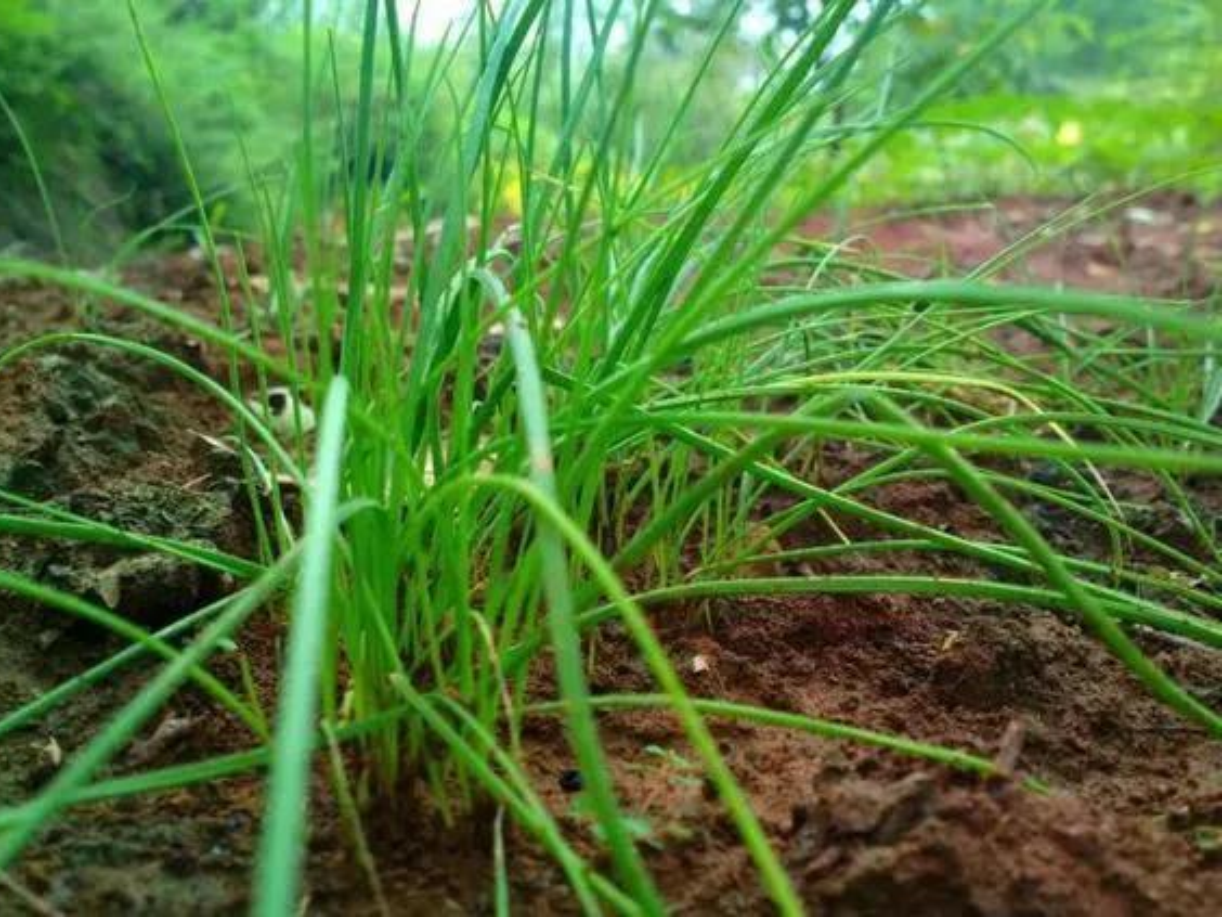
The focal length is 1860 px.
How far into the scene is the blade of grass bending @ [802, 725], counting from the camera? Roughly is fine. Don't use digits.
forty-four centimetres
